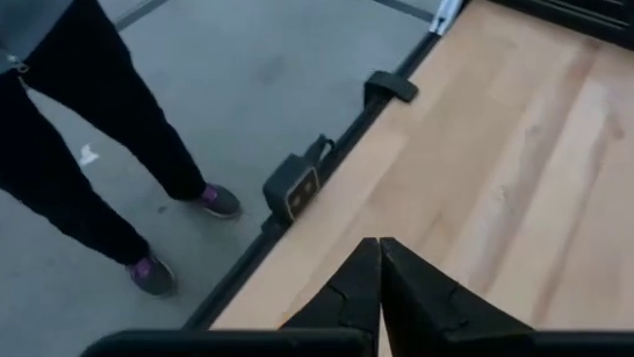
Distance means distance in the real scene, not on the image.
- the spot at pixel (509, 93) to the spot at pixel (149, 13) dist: 1.949 metres
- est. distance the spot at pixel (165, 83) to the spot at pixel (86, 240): 0.876 metres
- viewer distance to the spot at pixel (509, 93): 0.436 metres
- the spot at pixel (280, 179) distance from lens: 0.328 metres
